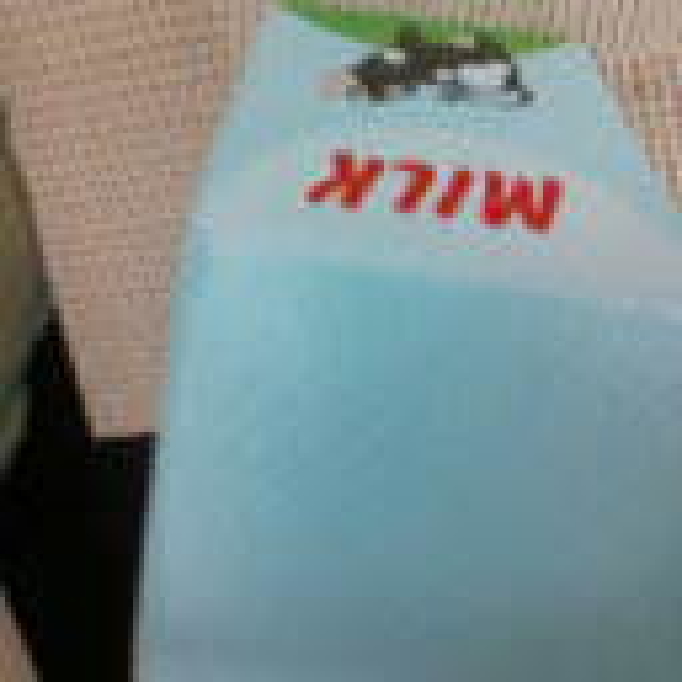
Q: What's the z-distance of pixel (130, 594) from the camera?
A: 10.1 cm
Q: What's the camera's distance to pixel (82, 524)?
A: 9.6 cm
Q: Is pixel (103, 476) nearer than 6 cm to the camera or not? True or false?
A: false
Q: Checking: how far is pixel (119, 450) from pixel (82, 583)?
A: 1.9 cm
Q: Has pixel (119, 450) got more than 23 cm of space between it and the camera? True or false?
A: false
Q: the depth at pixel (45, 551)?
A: 9.7 cm
